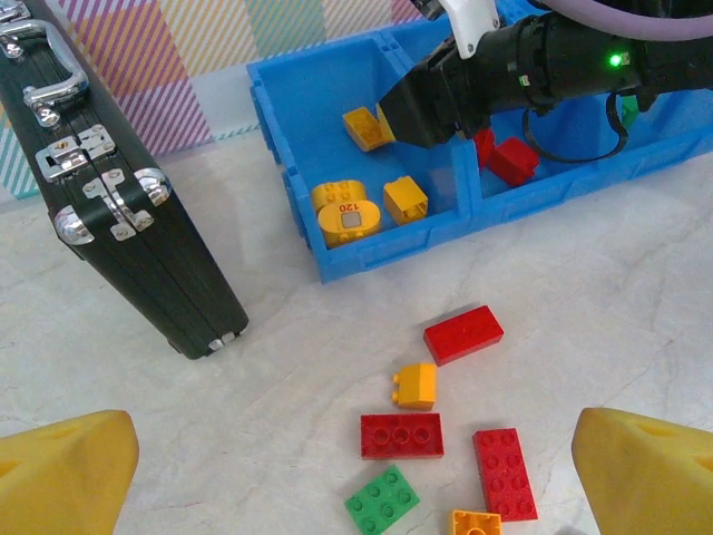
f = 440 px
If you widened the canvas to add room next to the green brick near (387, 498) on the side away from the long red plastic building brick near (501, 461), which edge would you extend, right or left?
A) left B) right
A
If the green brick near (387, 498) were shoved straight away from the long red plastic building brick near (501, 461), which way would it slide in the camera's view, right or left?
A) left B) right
A
